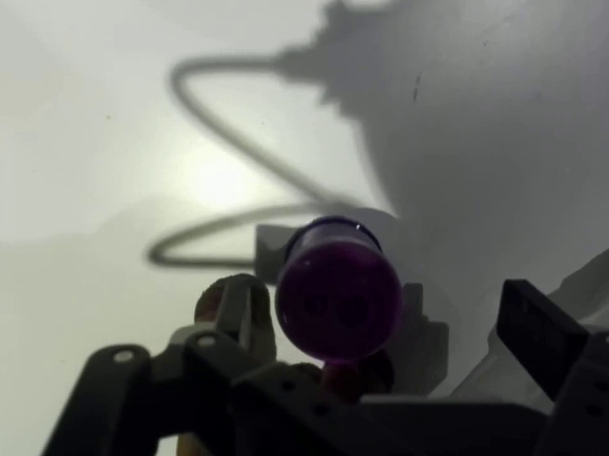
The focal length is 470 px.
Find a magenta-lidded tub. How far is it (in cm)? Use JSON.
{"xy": [339, 287], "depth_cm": 15.8}
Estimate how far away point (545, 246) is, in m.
0.209
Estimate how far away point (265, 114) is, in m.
0.205
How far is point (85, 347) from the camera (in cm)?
23.5
